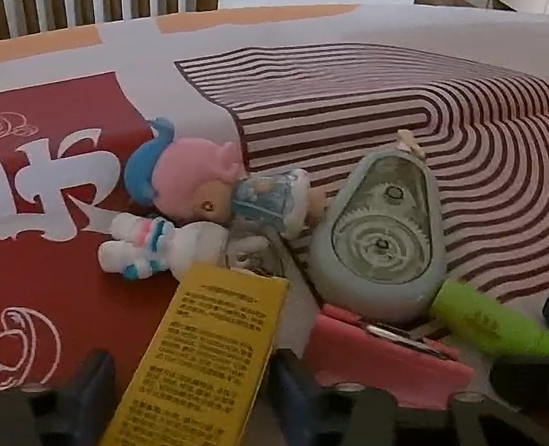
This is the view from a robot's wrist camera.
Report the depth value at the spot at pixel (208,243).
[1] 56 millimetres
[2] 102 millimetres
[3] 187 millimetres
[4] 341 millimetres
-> [3] 187 millimetres
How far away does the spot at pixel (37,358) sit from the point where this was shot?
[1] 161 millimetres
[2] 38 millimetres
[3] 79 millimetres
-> [1] 161 millimetres
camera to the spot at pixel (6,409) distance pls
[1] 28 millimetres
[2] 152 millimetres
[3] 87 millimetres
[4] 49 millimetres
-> [3] 87 millimetres
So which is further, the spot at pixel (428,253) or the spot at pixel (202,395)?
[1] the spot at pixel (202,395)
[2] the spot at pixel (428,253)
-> [2] the spot at pixel (428,253)
